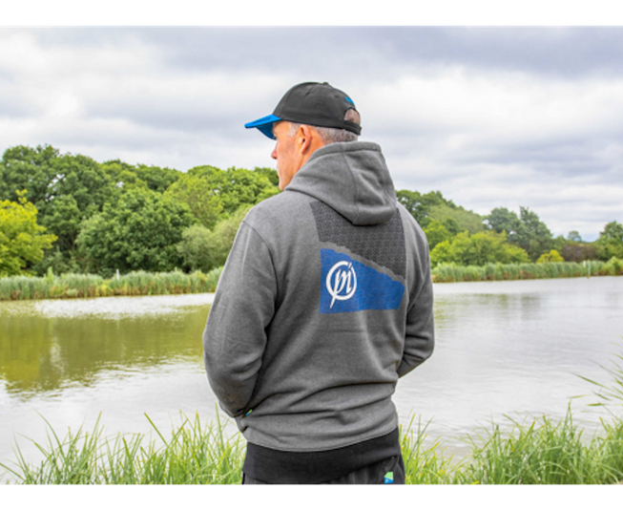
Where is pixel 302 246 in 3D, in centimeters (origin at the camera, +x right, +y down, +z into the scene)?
(-2, -2, 114)

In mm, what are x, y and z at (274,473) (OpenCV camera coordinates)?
(-79, 462, 1173)

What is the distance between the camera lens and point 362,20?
6.03 ft

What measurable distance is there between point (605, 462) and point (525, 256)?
34.0 metres

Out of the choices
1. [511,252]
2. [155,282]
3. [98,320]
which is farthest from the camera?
[511,252]

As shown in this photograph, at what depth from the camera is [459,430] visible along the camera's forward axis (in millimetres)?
4205

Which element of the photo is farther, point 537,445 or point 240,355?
point 537,445

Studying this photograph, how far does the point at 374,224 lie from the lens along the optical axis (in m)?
1.24

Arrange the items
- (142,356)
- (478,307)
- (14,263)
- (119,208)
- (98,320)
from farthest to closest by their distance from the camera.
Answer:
1. (119,208)
2. (14,263)
3. (478,307)
4. (98,320)
5. (142,356)

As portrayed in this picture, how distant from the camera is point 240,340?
3.72ft

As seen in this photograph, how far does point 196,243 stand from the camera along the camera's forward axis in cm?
2525

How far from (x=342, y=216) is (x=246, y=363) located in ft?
1.21

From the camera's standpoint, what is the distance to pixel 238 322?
1.13 m

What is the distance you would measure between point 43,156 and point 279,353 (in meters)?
36.6

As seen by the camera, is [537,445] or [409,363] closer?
[409,363]

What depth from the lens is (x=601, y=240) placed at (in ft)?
117

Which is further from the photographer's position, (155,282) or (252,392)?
(155,282)

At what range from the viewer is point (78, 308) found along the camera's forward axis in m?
12.2

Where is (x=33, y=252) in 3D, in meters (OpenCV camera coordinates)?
(-11.03, -0.10, 21.88)

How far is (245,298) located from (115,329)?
28.6 feet

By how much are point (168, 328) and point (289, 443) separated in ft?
27.8

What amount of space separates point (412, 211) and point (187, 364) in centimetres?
3735

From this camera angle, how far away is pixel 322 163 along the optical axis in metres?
1.22
